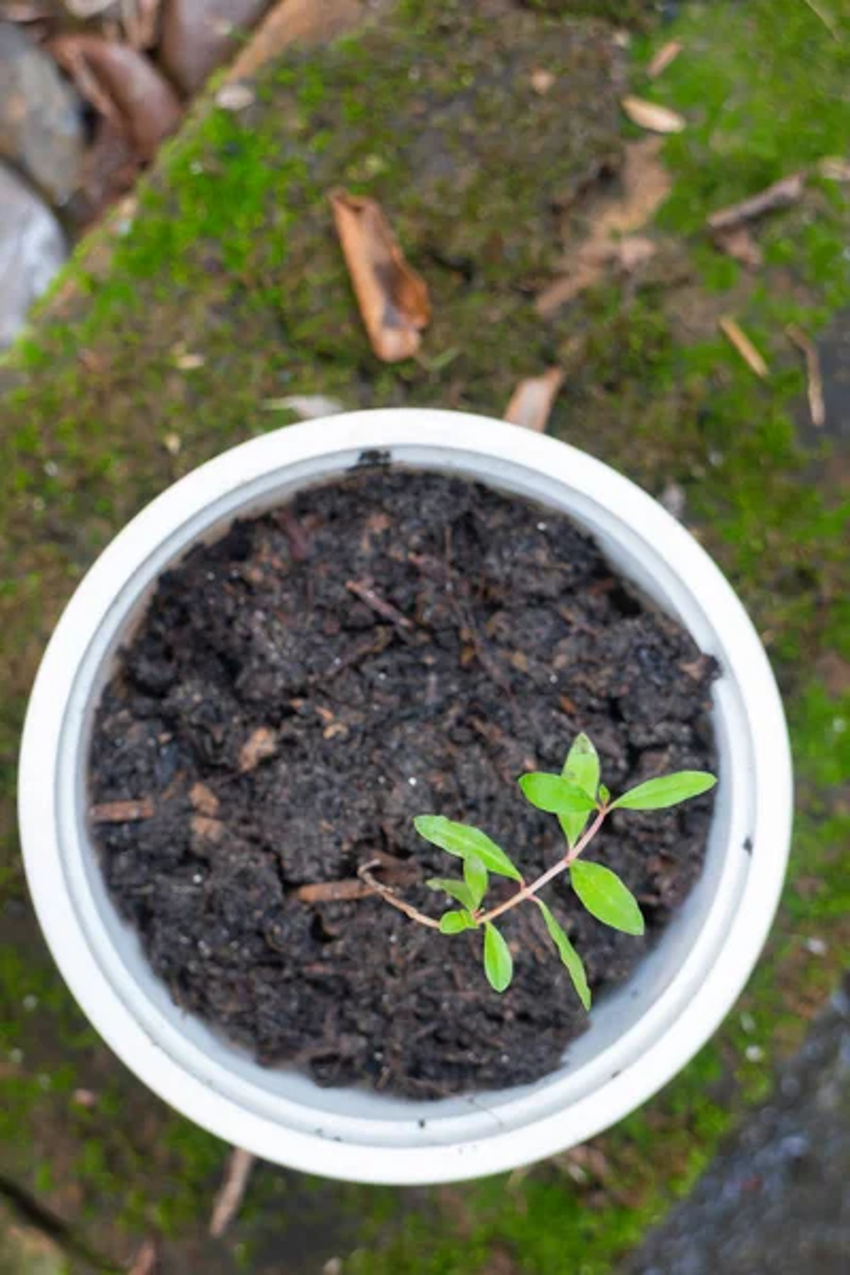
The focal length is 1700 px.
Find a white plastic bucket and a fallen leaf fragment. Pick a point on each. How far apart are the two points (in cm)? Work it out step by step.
White plastic bucket: pixel (619, 1021), depth ~ 33.8 cm
Fallen leaf fragment: pixel (381, 277), depth ~ 41.3 cm
Offset in the image plane ~ 17.1 cm
Depth offset = 41.3 - 33.8 = 7.5 cm
Total distance = sqrt(offset in the image plane**2 + depth offset**2) = sqrt(17.1**2 + 7.5**2) = 18.7 cm
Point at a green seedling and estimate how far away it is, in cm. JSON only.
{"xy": [583, 876], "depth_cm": 30.2}
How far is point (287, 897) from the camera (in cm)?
34.0
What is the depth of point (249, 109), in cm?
42.4
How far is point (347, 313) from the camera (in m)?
0.421
